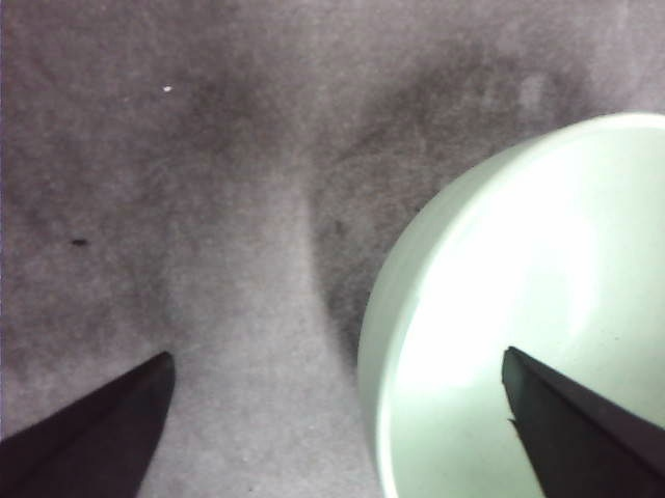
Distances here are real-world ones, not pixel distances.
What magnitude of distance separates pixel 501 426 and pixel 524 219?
77 mm

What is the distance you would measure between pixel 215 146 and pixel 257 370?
71mm

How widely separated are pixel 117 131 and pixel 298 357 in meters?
0.086

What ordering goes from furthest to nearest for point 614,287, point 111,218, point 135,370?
point 614,287
point 111,218
point 135,370

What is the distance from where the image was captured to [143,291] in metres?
0.136

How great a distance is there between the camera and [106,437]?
93 mm

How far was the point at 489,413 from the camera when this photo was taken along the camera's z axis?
17.4 cm

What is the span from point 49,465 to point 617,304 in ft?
0.586

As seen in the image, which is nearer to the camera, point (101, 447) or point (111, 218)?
point (101, 447)

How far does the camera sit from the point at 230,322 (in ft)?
0.479

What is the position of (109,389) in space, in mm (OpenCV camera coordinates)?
(-49, 30, 100)

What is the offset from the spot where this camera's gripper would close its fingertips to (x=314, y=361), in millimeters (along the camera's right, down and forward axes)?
(-10, 8, 34)

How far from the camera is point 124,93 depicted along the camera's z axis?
127 millimetres

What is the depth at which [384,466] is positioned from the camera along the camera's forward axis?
0.340ft

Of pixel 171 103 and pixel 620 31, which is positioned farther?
pixel 620 31

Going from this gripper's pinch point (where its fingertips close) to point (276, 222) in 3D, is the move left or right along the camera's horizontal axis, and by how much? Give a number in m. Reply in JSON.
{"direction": "left", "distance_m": 0.021}

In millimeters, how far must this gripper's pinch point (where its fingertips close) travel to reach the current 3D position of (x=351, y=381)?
43

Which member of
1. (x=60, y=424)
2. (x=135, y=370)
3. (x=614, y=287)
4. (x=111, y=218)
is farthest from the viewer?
(x=614, y=287)

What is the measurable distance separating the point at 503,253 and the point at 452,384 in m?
0.050

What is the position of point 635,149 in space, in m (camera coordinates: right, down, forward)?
(0.081, -0.027, 0.130)

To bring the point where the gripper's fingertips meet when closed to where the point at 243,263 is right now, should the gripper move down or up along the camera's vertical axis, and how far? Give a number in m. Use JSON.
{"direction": "up", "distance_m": 0.025}

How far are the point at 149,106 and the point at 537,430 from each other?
12.6 cm

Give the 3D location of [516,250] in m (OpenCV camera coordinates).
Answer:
(0.064, 0.000, 0.171)

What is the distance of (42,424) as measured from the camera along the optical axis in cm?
8.6

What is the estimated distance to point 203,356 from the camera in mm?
145

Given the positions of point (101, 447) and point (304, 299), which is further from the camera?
point (304, 299)

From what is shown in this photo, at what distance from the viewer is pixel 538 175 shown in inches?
5.97
